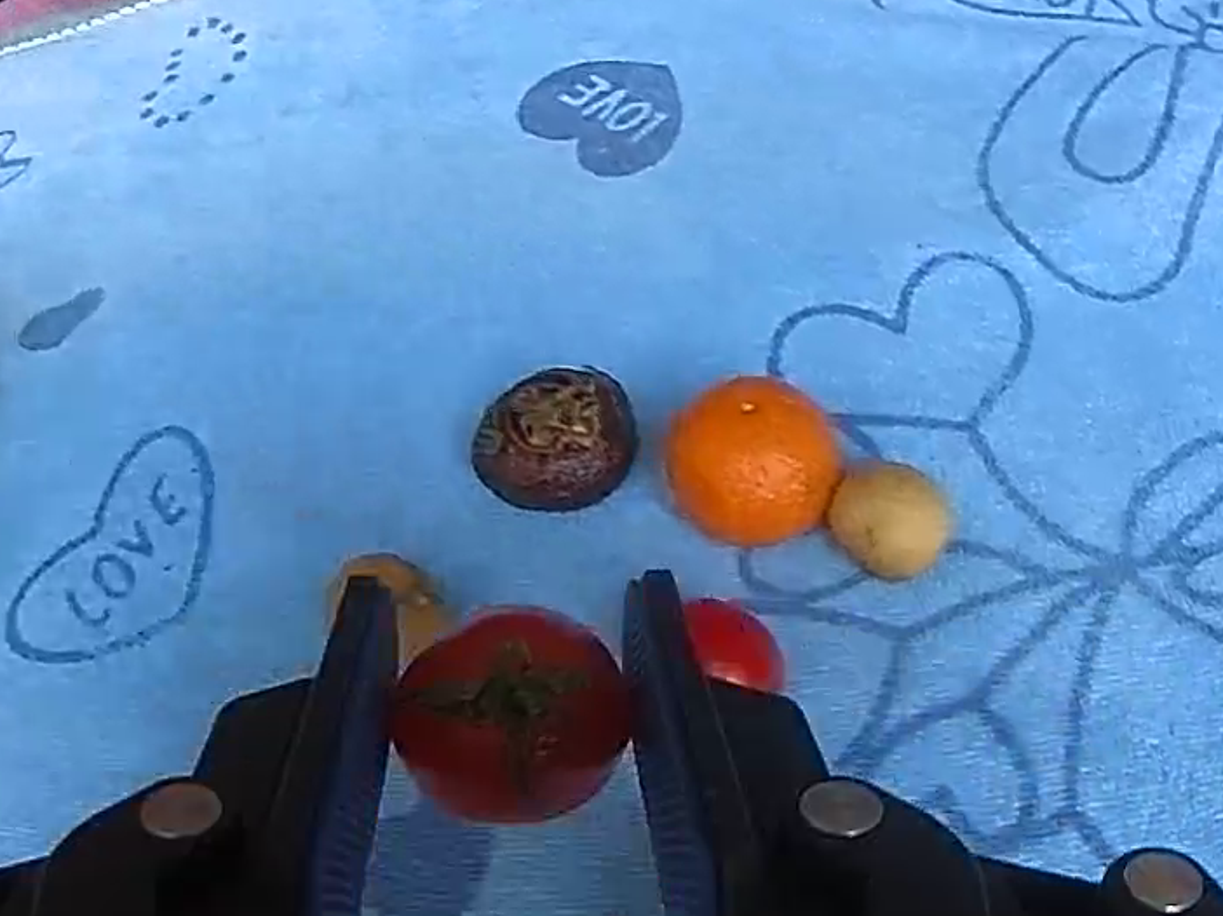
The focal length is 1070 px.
gripper aperture needed for the dark fruit at pixel column 554, row 439? (Unit: meters)
Answer: 0.041 m
Tell me how far it is between the dark fruit at pixel column 554, row 439 and the small yellowish fruit at pixel column 887, row 519. (Unit: meters)
Answer: 0.081 m
What's the spatial distance between the red tomato at pixel column 509, row 713 and the blue towel at pixel column 1216, row 404? (Unit: meters)
Answer: 0.223 m
